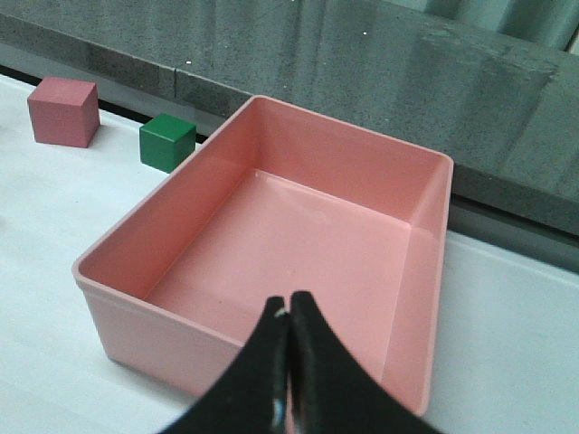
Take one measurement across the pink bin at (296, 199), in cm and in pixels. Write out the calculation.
Real size: about 25.8 cm
Edge pixels: (106, 233), (441, 267)
Size in the image = sqrt((441 - 106)^2 + (267 - 233)^2) = 337 px
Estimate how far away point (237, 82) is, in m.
0.55
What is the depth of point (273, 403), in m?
0.07
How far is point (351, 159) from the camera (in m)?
0.53
